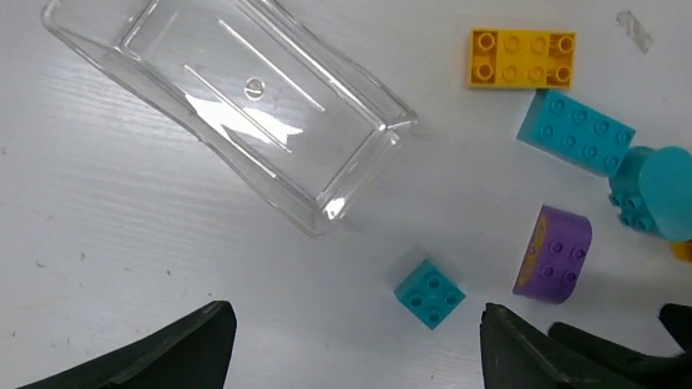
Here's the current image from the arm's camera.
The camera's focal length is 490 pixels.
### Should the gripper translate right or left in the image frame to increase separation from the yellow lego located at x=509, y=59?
left

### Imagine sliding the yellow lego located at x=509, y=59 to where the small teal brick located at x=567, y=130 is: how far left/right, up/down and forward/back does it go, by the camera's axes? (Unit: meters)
right: 0.039 / down: 0.037 / forward: 0.013

